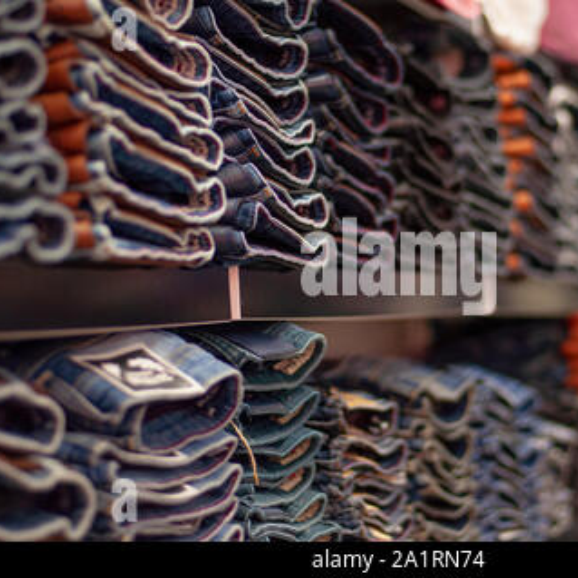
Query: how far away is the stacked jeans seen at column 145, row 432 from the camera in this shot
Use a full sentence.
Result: The camera is separated from the stacked jeans seen at column 145, row 432 by 1.23 m.
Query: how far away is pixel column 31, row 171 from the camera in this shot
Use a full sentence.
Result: The camera is separated from pixel column 31, row 171 by 1.08 m.
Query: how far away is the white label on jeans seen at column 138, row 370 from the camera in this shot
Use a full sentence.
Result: The camera is separated from the white label on jeans seen at column 138, row 370 by 1.22 m.
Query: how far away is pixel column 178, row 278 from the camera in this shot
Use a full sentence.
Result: The camera is separated from pixel column 178, row 278 by 1.28 m.
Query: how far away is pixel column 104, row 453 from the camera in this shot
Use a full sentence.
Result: The camera is separated from pixel column 104, row 453 by 1.15 m.
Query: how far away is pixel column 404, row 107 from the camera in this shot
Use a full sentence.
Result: The camera is separated from pixel column 404, row 107 by 1.77 m.
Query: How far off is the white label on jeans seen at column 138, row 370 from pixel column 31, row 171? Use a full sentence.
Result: The segment joining pixel column 31, row 171 and the white label on jeans seen at column 138, row 370 has a length of 0.24 m.
